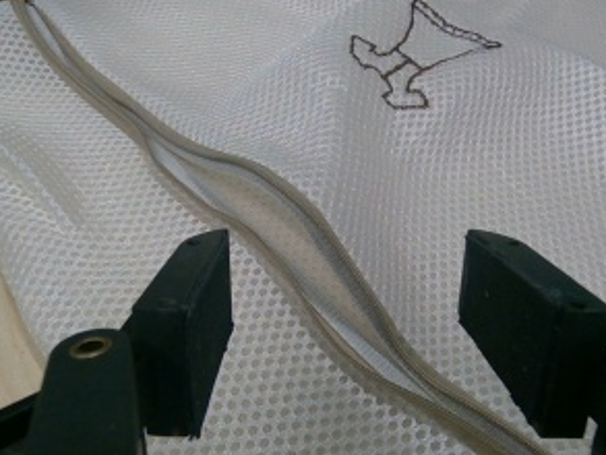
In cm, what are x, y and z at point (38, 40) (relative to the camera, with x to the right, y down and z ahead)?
(-12.9, -9.1, 22.1)

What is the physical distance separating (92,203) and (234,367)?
0.088 meters

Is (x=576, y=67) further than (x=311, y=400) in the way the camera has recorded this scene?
Yes

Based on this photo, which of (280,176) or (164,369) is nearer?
(164,369)

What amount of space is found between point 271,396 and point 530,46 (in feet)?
0.675

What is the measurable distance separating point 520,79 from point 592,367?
177 mm

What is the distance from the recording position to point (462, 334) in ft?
0.488

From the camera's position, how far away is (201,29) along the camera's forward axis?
0.803 ft

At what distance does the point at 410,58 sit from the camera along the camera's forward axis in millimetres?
209

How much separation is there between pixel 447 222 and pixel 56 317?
0.476 ft

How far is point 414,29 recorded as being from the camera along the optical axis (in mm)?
218

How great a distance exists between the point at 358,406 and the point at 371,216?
6.8 cm

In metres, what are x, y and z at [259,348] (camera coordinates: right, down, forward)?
(-0.014, 0.039, 0.145)

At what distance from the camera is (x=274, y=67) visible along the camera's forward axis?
0.215 metres

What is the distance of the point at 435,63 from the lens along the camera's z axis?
210 millimetres

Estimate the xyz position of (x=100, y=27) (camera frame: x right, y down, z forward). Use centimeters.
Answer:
(-10.8, -10.7, 24.2)

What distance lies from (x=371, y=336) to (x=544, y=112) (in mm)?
139

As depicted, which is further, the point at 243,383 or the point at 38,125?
the point at 38,125

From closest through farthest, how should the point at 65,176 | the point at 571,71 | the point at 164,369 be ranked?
the point at 164,369 → the point at 65,176 → the point at 571,71

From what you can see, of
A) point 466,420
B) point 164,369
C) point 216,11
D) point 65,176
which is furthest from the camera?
point 216,11

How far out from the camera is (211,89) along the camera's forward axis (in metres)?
0.217

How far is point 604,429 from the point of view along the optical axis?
0.067 meters

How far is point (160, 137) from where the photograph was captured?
0.194 m
